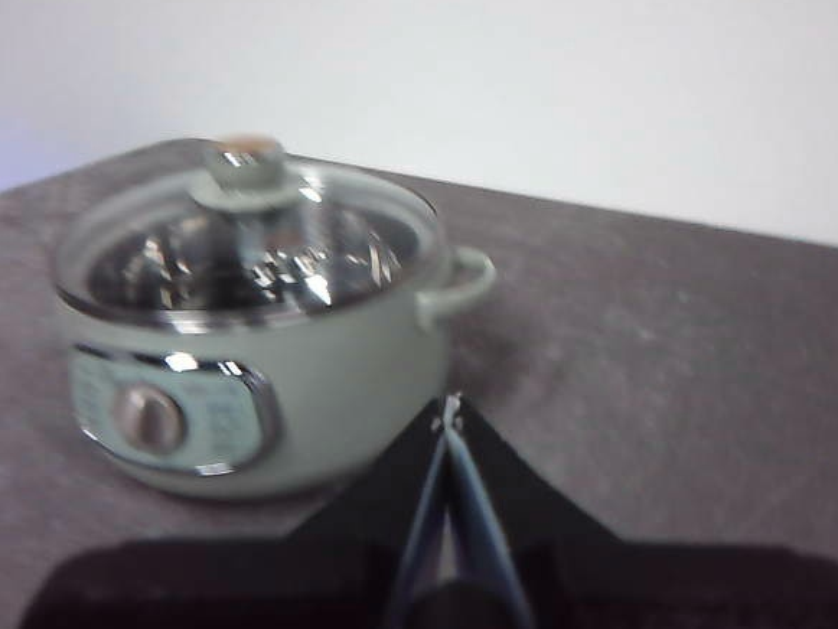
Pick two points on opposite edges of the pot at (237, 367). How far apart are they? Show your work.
Real size: about 25.1 cm
Edges: (171, 491), (322, 162)
Size in the image = sqrt((322 - 171)^2 + (491 - 162)^2) = 362 px
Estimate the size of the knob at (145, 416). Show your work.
Real size: about 4.0 cm
Edges: (120, 391), (176, 447)
Size in the image = sqrt((176 - 120)^2 + (447 - 391)^2) = 79 px
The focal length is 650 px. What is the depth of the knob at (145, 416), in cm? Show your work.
Depth = focal length * real size / size in the image = 650 * 4.0 / 79 = 32.9 cm
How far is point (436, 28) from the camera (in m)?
0.832
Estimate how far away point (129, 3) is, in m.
0.993
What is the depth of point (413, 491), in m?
0.091
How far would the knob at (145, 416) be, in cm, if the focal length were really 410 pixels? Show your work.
Depth = focal length * real size / size in the image = 410 * 4.0 / 79 = 20.8 cm
